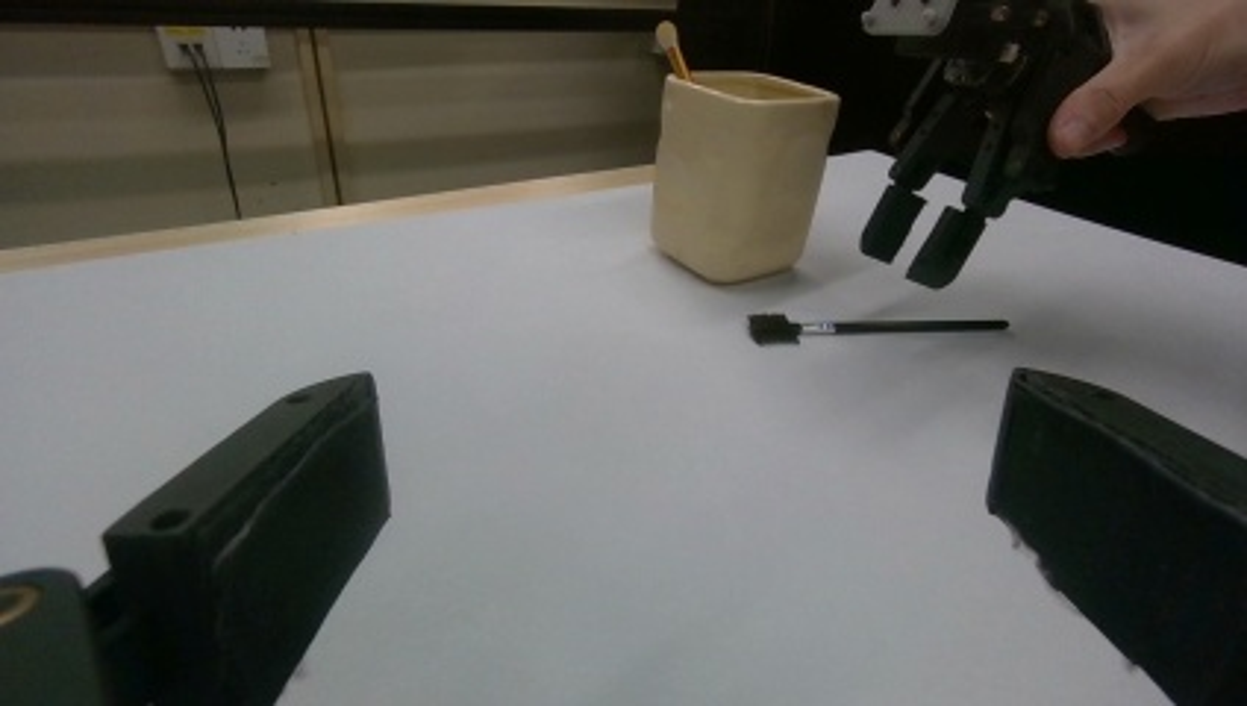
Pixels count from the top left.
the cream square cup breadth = 0.099 m
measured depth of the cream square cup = 0.337 m
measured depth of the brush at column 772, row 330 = 0.345 m
